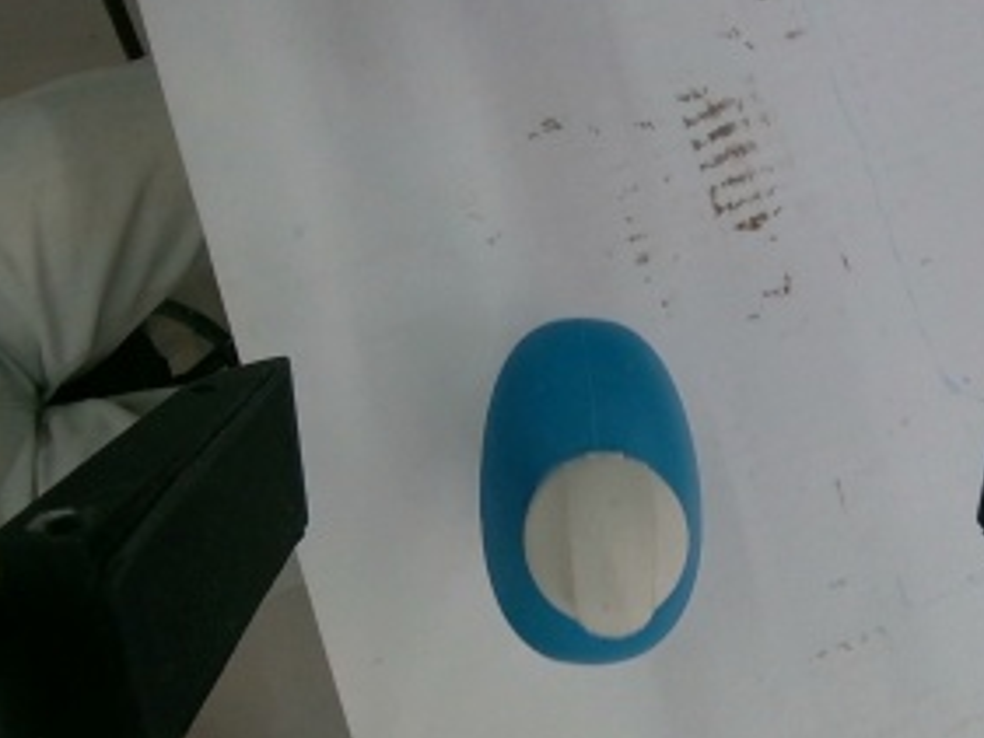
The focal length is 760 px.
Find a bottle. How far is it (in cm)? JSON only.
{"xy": [590, 480], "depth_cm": 15.0}
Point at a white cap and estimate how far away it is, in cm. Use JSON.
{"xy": [604, 543], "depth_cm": 14.3}
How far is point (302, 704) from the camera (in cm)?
93.6
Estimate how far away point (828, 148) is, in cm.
35.9
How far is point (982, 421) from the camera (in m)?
0.354
